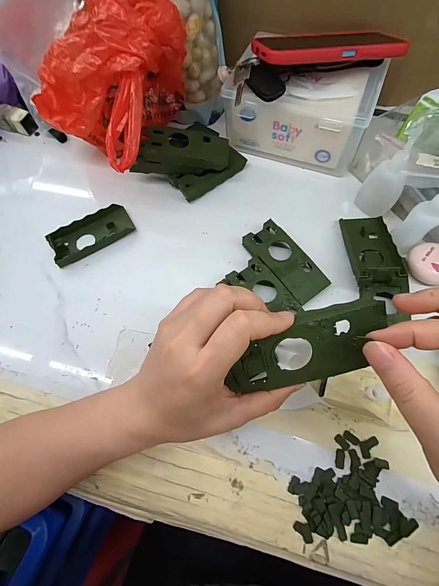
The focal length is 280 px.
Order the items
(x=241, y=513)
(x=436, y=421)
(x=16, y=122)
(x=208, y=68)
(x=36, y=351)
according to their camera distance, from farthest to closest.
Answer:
(x=16, y=122), (x=208, y=68), (x=36, y=351), (x=241, y=513), (x=436, y=421)

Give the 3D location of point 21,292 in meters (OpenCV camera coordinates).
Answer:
(-0.242, 0.000, 0.348)

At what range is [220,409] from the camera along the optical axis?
0.190m

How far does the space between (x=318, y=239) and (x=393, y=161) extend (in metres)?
0.109

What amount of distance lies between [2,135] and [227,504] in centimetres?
59.9

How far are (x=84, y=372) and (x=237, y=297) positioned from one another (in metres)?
0.220

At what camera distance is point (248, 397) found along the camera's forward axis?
19.9 cm

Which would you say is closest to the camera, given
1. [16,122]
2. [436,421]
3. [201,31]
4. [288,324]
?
[436,421]

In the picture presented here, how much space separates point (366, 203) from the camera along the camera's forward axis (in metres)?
0.352

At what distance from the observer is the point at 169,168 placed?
0.373m

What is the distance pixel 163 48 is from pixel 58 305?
1.024 ft

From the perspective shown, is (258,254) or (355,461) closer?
(355,461)

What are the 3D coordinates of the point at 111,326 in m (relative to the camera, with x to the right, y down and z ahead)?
(-0.123, 0.038, 0.325)

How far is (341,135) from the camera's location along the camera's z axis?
1.125 ft

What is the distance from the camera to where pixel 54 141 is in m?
0.464

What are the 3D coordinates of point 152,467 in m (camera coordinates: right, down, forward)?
(-0.062, 0.161, 0.262)

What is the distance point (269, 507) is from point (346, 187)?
0.377 meters

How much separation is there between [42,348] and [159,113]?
0.330 meters

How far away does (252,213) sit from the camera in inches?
14.86

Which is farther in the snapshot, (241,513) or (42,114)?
(42,114)

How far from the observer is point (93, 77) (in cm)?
31.2

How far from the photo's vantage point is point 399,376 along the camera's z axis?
15.0 cm

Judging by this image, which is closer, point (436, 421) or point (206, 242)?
point (436, 421)
